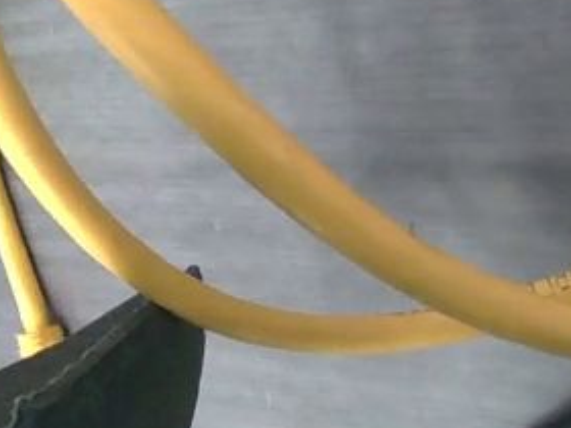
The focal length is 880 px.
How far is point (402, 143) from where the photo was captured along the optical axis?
16.2 cm

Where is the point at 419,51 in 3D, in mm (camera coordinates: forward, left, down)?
(154, -24, -29)

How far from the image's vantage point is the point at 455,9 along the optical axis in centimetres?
14.7

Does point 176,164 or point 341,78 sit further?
point 176,164

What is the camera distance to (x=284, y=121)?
6.90 inches

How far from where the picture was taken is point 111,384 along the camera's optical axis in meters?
0.107

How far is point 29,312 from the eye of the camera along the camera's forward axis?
230mm

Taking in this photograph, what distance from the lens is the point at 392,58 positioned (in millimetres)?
157

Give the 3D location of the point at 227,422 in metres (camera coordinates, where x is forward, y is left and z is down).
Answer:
(0.213, 0.013, 0.049)

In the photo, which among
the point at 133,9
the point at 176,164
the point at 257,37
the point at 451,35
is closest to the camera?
the point at 133,9

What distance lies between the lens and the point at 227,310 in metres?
0.128

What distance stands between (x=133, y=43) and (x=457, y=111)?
0.270 ft

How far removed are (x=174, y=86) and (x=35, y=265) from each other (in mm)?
158

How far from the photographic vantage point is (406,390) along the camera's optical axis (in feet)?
0.590

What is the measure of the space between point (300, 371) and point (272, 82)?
64mm

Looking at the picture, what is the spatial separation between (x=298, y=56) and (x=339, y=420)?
0.079 metres

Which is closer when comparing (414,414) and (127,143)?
(414,414)

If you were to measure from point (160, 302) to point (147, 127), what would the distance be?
0.079 metres

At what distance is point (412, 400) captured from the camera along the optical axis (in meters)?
0.180

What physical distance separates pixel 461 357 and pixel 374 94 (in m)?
0.054

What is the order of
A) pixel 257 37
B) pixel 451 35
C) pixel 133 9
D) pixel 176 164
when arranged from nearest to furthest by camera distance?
pixel 133 9, pixel 451 35, pixel 257 37, pixel 176 164

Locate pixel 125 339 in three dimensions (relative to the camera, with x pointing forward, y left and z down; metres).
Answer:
(0.116, 0.020, 0.016)
